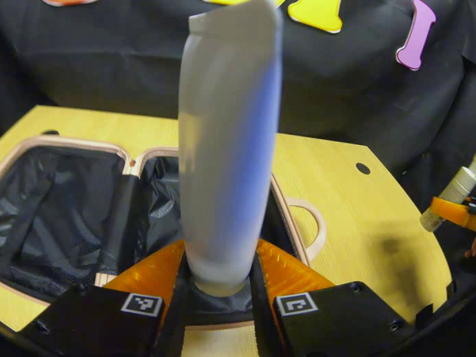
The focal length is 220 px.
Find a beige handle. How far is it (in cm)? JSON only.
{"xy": [308, 227], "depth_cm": 34.8}
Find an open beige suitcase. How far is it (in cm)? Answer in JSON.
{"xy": [60, 216], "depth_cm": 20.5}
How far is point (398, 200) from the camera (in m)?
0.457
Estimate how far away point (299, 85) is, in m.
0.494
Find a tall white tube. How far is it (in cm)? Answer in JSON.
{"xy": [229, 144], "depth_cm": 6.6}
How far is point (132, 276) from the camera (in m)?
0.083
